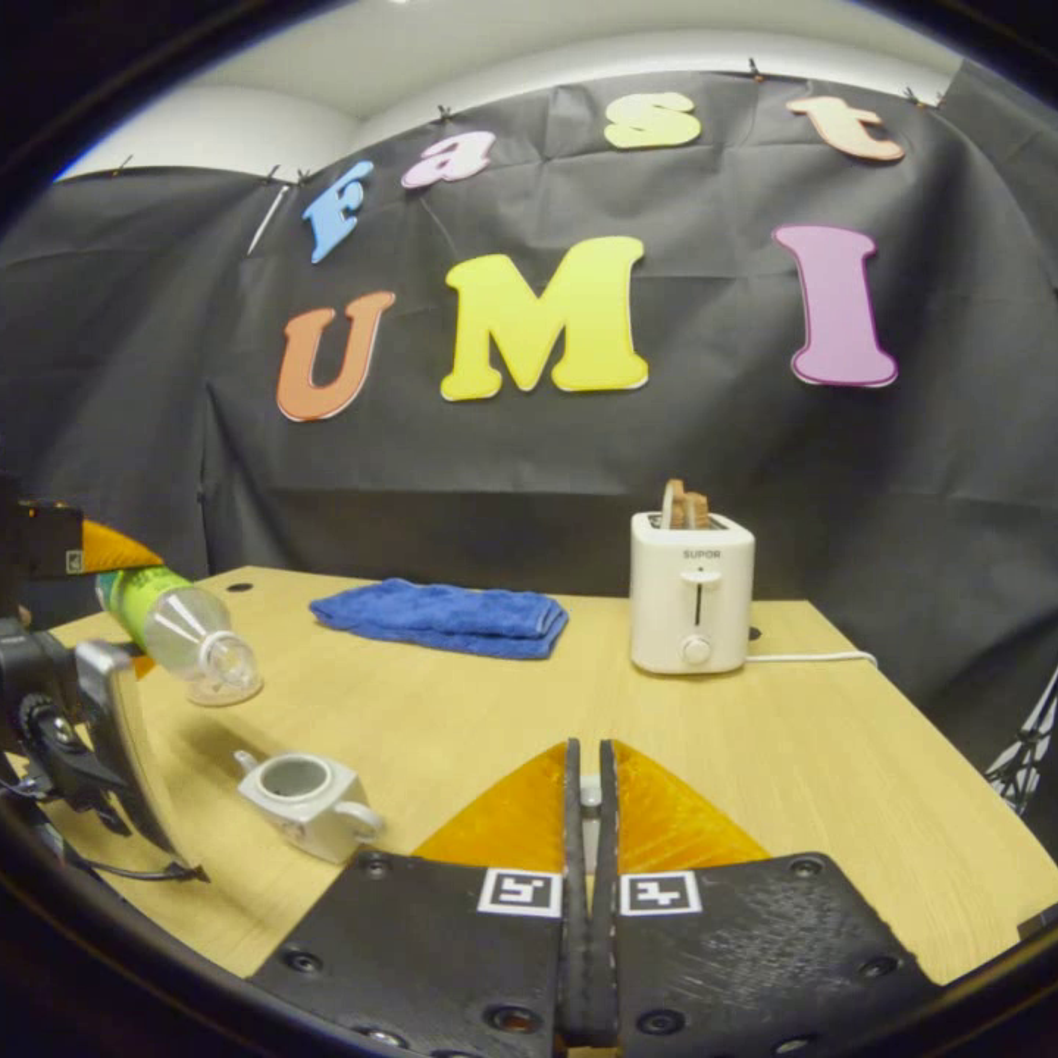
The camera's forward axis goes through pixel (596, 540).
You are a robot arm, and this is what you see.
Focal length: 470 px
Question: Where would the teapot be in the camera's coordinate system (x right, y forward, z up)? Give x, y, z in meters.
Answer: (-0.151, 0.170, -0.153)

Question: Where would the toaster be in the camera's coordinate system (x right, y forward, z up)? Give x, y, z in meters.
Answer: (0.092, 0.453, -0.058)

